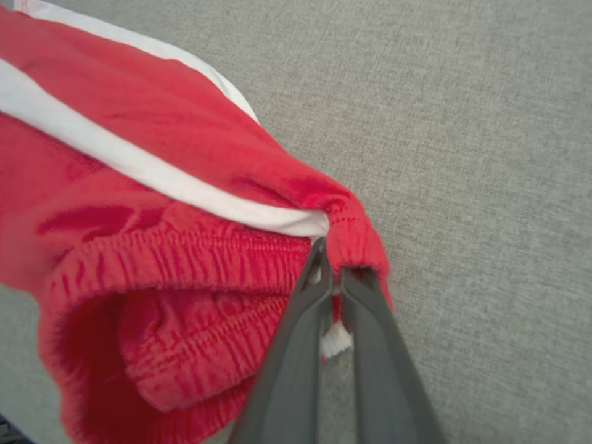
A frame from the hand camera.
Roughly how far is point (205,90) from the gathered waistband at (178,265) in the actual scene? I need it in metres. 0.083 m
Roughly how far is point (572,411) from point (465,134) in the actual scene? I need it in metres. 0.100 m
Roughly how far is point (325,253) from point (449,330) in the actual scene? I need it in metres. 0.050 m
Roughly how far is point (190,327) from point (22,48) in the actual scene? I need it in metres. 0.132 m
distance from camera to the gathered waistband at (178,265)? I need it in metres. 0.088 m
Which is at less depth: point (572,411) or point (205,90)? Point (572,411)
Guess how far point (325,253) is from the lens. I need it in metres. 0.089 m
